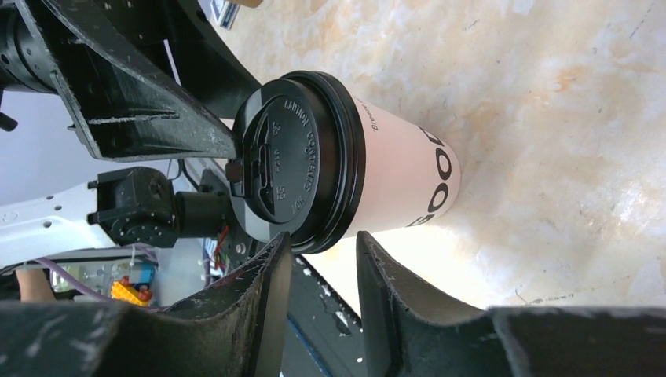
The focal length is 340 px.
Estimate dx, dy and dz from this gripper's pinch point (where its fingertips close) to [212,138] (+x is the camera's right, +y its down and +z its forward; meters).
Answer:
(-0.058, -0.047, 0.026)

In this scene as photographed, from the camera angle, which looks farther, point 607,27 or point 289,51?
point 289,51

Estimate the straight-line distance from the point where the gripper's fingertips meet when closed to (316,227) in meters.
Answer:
0.007

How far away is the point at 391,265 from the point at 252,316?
0.161ft

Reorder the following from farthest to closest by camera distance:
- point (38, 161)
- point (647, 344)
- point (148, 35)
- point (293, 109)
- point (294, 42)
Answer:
1. point (38, 161)
2. point (294, 42)
3. point (148, 35)
4. point (293, 109)
5. point (647, 344)

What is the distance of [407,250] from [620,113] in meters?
0.144

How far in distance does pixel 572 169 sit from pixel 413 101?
4.50 inches

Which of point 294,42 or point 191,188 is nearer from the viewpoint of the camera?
point 294,42

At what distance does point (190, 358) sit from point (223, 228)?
0.431 meters

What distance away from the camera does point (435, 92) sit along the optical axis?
23.5 cm

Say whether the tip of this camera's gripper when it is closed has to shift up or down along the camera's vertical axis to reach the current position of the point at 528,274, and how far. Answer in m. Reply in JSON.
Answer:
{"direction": "down", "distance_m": 0.025}

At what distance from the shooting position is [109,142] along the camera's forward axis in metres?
0.189

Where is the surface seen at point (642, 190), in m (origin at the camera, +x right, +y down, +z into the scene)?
(0.139, 0.000, 0.151)

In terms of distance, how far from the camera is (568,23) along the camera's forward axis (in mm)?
176

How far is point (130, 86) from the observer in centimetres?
17.2

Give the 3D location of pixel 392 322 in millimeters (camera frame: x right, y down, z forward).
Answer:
(12, 26, 67)

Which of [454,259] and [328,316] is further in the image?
[328,316]

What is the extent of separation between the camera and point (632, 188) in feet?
0.504

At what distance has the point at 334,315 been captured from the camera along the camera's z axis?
0.990ft

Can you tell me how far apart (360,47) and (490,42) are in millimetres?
120

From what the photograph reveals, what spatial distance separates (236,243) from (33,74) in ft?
0.924

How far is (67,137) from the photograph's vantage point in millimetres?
589

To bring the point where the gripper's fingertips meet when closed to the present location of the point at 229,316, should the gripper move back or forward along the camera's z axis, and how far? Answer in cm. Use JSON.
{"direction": "back", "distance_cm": 8.8}

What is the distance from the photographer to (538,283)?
18.0 cm

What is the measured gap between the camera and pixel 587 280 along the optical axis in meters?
0.164

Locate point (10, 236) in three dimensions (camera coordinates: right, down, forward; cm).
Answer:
(-32.5, 4.5, 33.8)

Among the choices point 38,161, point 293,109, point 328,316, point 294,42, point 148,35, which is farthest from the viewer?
point 38,161
